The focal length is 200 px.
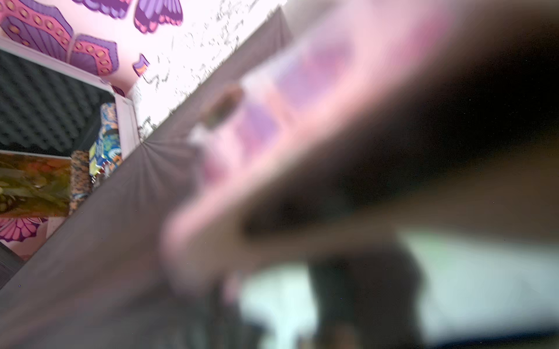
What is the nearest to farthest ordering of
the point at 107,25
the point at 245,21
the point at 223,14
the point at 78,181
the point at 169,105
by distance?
the point at 245,21
the point at 223,14
the point at 169,105
the point at 107,25
the point at 78,181

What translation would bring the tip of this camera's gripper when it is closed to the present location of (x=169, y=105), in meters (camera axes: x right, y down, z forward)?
(-0.185, -0.158, 0.248)

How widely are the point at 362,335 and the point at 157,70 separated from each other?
0.484 meters

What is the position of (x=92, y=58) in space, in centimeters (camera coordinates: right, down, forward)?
(-38.1, -22.0, 40.8)

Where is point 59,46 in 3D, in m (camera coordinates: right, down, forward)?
(-0.414, -0.225, 0.377)

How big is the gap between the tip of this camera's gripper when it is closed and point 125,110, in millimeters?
450

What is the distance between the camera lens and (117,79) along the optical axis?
0.457m

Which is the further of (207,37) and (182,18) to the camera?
(182,18)

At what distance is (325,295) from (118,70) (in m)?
0.581

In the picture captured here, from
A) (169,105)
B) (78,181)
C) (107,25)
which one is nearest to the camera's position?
(169,105)

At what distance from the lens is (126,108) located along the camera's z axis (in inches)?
15.65

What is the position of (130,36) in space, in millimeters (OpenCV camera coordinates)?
(-293, -257, 399)

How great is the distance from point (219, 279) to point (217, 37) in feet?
1.025

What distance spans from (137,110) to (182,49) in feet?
0.517

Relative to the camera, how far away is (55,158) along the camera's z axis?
0.447m

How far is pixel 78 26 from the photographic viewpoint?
0.363 meters

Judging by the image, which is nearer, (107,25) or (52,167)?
(107,25)

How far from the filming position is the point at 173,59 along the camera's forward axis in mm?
367

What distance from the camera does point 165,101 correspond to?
351 mm

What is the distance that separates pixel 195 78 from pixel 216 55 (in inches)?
1.93

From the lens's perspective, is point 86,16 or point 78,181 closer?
point 86,16

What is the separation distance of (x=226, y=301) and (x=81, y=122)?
553 mm

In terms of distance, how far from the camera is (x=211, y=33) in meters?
0.315

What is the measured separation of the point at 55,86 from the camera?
354mm

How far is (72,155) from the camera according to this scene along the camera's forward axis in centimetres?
43.5
